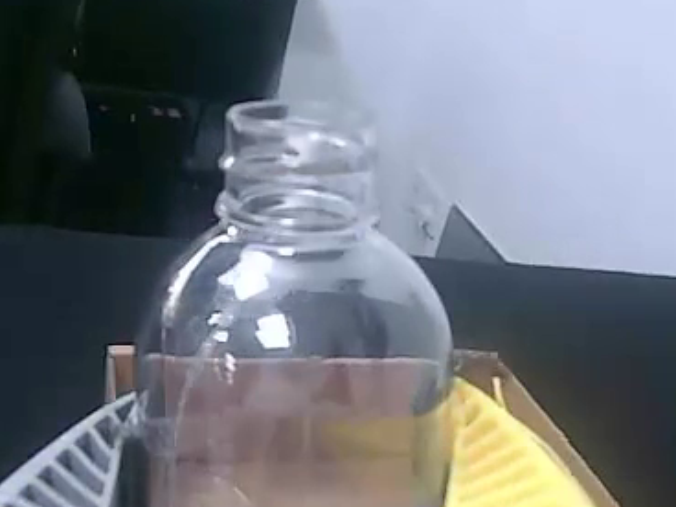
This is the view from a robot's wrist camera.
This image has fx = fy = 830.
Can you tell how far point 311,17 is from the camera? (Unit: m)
That's 1.692 m.
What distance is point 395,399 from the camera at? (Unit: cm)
The depth is 10.5 cm.
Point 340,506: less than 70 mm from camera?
No
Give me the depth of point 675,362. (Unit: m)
I'd estimate 0.489 m.
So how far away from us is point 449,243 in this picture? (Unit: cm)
The depth is 140.9 cm.
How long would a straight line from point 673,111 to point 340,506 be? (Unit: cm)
About 95.0 cm apart.
